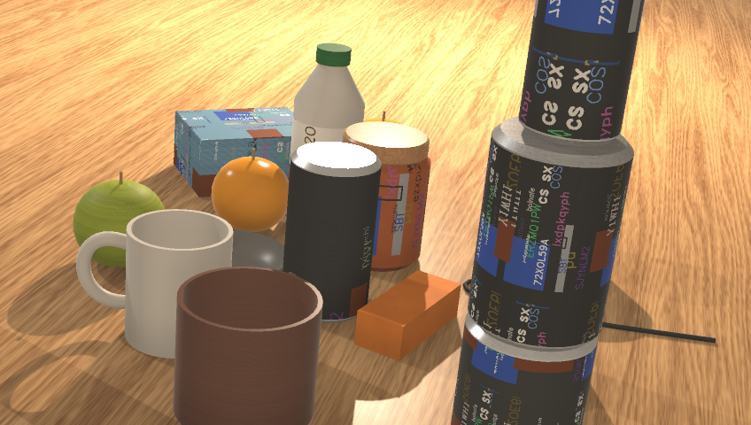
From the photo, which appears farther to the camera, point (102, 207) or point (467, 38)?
point (467, 38)

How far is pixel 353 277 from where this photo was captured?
2.772 feet

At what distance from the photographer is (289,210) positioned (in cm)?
84.1

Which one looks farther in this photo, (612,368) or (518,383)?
(612,368)

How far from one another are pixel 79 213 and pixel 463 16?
1148 mm

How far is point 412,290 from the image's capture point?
858 mm

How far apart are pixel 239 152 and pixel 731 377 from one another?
0.48 metres

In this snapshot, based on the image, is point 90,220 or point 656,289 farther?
point 656,289

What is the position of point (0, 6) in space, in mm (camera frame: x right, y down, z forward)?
(-543, -298, 1677)

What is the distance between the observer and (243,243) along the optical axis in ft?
3.10

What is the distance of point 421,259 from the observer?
0.98m

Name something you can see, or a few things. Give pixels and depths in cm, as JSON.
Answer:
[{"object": "can", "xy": [547, 238], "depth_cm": 58.3}]

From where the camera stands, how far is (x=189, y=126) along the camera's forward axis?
107.6cm

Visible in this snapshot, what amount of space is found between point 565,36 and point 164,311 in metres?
0.35

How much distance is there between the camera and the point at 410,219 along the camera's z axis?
3.067ft

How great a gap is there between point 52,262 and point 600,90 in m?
0.51

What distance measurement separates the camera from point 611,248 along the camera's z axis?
1.972ft

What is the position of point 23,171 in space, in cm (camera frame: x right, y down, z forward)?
(-32.9, -3.8, 108.2)
